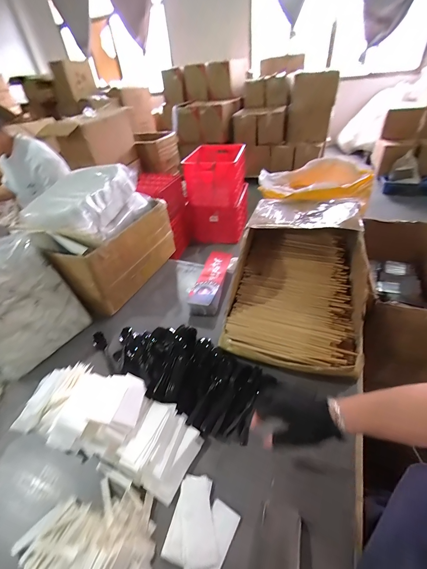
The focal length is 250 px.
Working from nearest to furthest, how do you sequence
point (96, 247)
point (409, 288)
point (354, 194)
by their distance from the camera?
point (96, 247)
point (354, 194)
point (409, 288)

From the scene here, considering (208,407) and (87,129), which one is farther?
(87,129)

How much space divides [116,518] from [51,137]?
198.0 cm

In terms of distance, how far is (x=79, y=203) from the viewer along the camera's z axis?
66.3cm

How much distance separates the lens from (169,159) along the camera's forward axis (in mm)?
2217

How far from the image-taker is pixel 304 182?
107.1 cm

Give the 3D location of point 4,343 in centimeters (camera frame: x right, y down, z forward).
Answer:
(-49.3, 14.0, 59.5)

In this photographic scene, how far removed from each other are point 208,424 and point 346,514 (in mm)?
248

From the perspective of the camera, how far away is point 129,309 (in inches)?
29.93

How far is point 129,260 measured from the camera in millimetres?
760

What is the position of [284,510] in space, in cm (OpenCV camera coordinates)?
(11.2, 35.6, 39.7)

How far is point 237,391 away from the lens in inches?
20.41

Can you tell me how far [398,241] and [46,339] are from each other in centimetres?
124.1

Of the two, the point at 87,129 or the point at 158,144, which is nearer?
the point at 87,129

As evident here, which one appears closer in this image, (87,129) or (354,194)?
(354,194)

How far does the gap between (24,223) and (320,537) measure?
905mm

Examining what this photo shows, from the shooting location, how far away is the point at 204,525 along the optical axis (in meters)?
0.384

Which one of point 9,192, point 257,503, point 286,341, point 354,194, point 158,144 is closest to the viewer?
point 257,503

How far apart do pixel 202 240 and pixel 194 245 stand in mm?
91

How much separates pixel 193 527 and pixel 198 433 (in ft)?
0.418

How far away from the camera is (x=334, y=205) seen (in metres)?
0.716

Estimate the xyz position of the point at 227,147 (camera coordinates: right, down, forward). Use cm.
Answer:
(12.9, -127.6, 235.3)

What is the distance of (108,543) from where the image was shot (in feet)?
1.168
